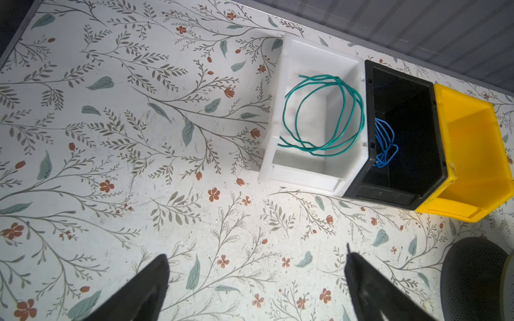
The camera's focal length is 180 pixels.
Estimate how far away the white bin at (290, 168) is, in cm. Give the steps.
True size: about 18.2 cm
Opposite edges: (308, 191), (330, 48)
Size in pixels = sqrt((330 - 308)^2 + (191 - 48)^2) = 145 px
Distance from the camera = focal length * true size / size in pixels = 180 * 18.2 / 145 = 22.6 cm
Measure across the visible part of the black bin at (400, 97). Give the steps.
True size: about 18.2 cm
Opposite edges: (392, 206), (413, 76)
Size in pixels = sqrt((413 - 392)^2 + (206 - 76)^2) = 132 px
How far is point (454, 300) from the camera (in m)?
0.271
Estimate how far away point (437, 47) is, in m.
0.410
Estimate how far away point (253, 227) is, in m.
0.245
